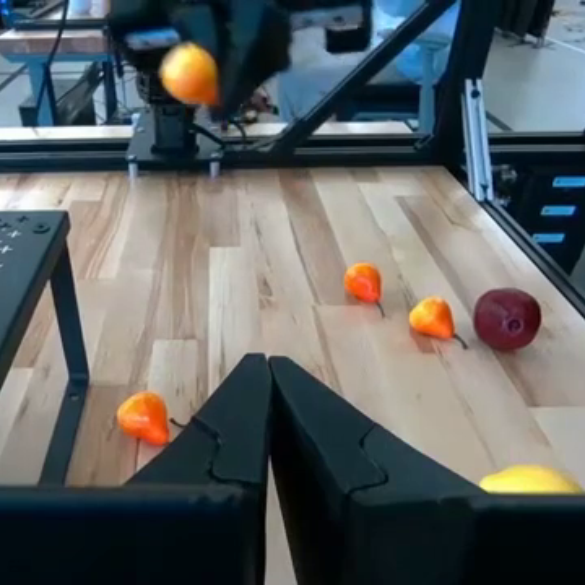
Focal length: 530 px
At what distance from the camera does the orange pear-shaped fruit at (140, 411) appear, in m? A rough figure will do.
Roughly 0.33 m from the viewpoint.

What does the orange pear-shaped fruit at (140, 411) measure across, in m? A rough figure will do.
Close to 0.03 m.

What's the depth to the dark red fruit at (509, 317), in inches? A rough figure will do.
It's 15 in away.

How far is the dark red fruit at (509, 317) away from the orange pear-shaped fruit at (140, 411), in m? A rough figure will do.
Around 0.27 m, point to point.

